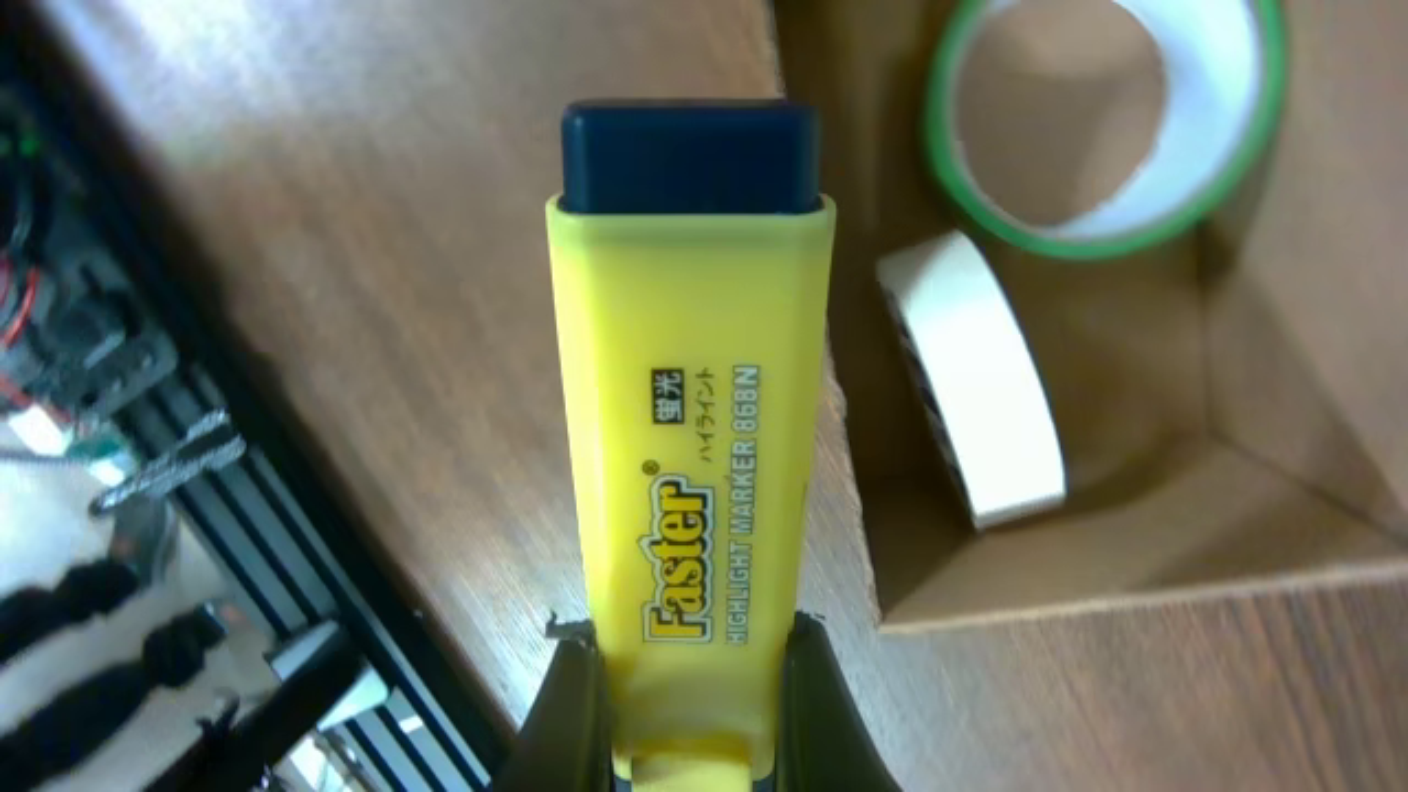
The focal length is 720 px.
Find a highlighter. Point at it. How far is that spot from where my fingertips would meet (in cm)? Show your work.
Where the fingertips would meet: pixel (695, 657), depth ~ 9.5 cm
Highlighter: pixel (691, 216), depth ~ 6.1 cm
Forward = object depth - fingertip depth = 6.1 - 9.5 = -3.4 cm
Right of the fingertips ~ 0.0 cm
Down from the fingertips ~ -5.0 cm
Total distance = sqrt(forward**2 + right**2 + down**2) = sqrt((-3.4)**2 + 0.0**2 + (-5.0)**2) = 6.0 cm
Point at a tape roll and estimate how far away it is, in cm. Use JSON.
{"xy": [1219, 36], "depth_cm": 19.5}
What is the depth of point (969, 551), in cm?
21.8
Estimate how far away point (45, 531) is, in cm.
32.4
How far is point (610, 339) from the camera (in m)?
0.066
